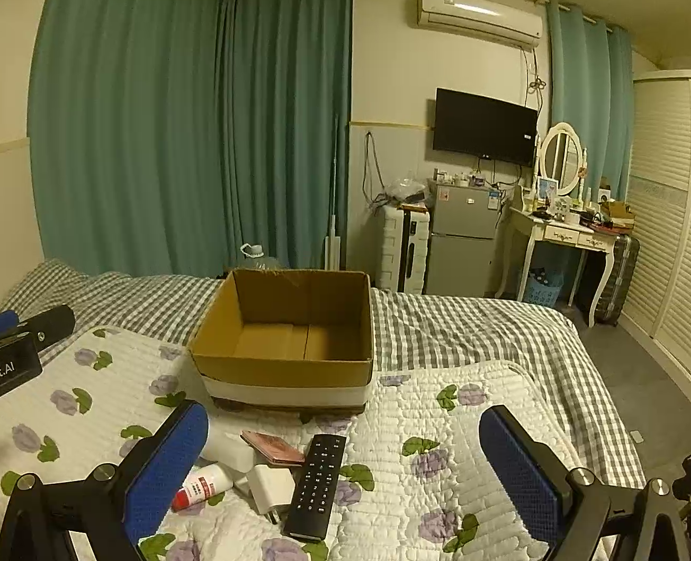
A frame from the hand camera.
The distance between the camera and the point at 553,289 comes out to one hundred eighty-one centimetres.
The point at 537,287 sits one hundred eighty-two centimetres from the camera.
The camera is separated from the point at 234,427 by thirty-eight centimetres.
